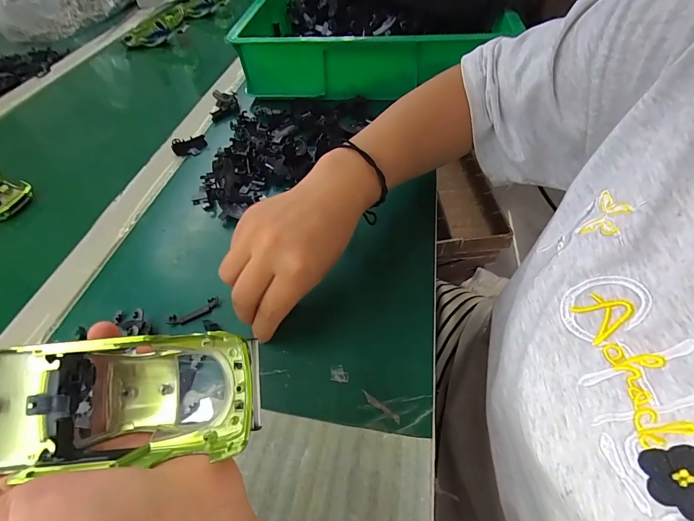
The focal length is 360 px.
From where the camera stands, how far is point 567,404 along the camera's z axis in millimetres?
198

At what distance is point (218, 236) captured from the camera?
37.4cm

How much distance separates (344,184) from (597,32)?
190 millimetres

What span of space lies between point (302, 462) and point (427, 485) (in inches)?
2.94

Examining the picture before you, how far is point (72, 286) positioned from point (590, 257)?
0.393 m

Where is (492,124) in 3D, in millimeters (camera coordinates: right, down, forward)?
(129, -121, 321)

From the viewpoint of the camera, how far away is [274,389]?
25.0cm

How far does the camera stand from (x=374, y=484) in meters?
0.211

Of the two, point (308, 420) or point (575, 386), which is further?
point (308, 420)

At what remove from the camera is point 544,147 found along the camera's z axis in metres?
0.307

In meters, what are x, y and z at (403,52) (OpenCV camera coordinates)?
(0.068, -0.253, 0.442)

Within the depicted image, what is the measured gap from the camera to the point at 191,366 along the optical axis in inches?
10.45

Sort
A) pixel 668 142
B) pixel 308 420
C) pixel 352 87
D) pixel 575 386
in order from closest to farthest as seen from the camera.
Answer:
pixel 668 142, pixel 575 386, pixel 308 420, pixel 352 87

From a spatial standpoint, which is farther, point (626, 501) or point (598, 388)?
point (598, 388)

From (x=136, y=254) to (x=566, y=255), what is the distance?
1.174 feet

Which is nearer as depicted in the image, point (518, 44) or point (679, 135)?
point (679, 135)

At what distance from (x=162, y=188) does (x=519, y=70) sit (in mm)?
365

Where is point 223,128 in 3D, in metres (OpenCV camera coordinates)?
(-0.160, -0.171, 0.469)

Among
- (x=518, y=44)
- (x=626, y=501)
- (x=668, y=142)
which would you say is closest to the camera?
(x=626, y=501)

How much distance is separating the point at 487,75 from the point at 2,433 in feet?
1.260

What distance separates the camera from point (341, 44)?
0.435 meters

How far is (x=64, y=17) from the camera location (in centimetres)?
73.5

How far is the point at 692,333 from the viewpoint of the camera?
0.534 feet
